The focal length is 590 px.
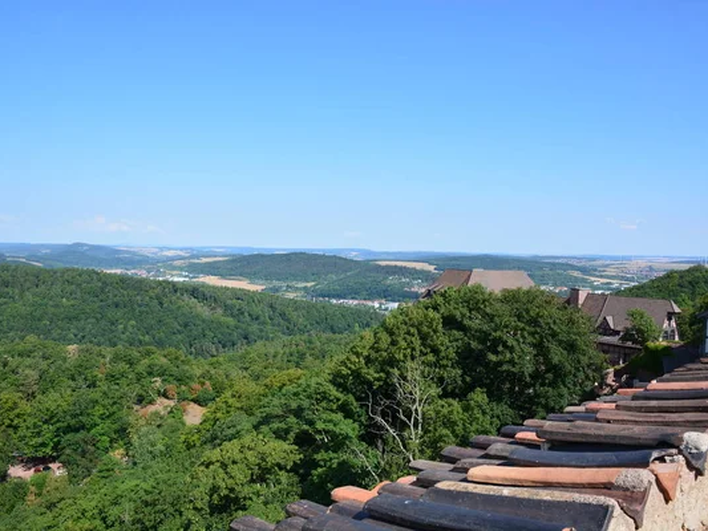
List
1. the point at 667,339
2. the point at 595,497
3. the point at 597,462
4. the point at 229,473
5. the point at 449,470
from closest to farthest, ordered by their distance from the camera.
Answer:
the point at 595,497, the point at 597,462, the point at 449,470, the point at 229,473, the point at 667,339

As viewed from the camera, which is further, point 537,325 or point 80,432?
point 80,432

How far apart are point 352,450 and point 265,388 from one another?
916 inches

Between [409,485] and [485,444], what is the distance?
122cm

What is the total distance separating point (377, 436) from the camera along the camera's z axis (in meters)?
20.7

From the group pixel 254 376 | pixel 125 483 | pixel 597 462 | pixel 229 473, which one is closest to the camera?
pixel 597 462

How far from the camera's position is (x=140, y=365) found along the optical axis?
61.6m

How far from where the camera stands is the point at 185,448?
36008 millimetres

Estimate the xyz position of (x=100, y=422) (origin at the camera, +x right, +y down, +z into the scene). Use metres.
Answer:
(-20.73, 12.88, 48.46)

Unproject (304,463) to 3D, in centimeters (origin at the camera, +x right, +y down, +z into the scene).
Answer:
(-168, 678, 2022)

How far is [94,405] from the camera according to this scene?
49.5m

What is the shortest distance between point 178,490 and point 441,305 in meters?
11.9

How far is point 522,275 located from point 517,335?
1086 inches

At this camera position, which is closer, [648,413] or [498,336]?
[648,413]

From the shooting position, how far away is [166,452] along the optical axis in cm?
3635

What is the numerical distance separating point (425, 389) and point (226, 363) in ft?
192

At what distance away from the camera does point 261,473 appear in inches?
738

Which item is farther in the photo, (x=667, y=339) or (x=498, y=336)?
(x=667, y=339)

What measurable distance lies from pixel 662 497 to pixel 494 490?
78 centimetres

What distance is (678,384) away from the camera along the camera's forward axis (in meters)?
5.24

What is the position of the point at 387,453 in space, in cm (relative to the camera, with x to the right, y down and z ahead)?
(101, 569, 1793)

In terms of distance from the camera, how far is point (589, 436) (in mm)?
3666

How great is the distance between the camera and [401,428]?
2079 cm
